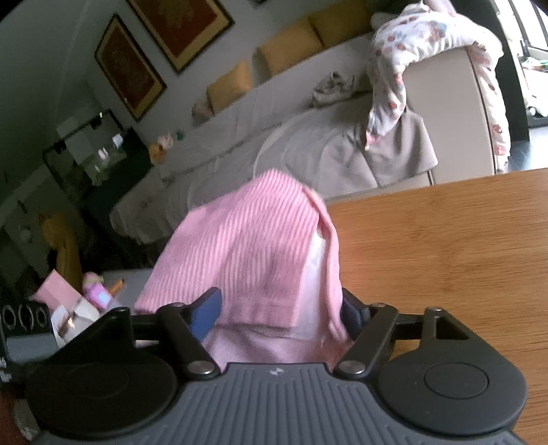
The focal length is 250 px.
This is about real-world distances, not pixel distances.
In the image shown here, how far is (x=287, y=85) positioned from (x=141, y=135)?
1.888 metres

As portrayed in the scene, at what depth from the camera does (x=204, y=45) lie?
4.687 ft

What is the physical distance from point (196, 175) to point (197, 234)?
5.063 ft

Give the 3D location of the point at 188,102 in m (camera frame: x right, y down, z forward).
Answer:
(-0.736, -1.097, 1.843)

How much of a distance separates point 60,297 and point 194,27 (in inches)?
74.15

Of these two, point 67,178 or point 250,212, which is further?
point 67,178

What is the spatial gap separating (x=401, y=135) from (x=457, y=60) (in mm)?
280

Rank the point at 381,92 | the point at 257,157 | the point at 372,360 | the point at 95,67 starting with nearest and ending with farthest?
the point at 372,360 < the point at 381,92 < the point at 257,157 < the point at 95,67

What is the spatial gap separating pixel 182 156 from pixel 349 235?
6.843 ft

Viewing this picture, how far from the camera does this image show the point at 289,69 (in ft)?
4.015

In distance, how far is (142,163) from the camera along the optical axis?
2.352m

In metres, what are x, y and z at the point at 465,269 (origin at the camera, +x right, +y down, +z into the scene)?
(0.118, 0.022, 0.128)

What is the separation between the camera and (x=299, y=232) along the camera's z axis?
141 millimetres

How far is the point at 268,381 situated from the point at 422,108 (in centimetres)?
72.0

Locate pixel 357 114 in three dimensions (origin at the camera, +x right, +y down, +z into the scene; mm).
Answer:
(272, -399, 763)

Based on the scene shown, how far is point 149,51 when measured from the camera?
1.604 m

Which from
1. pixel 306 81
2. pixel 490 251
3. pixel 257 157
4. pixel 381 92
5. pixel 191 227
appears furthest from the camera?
pixel 306 81

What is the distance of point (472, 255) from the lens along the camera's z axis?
13.1 cm

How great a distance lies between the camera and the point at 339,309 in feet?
0.370

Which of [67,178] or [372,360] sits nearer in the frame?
[372,360]

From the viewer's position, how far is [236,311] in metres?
0.127

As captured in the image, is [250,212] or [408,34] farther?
[408,34]

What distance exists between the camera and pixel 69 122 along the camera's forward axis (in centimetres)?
209.0
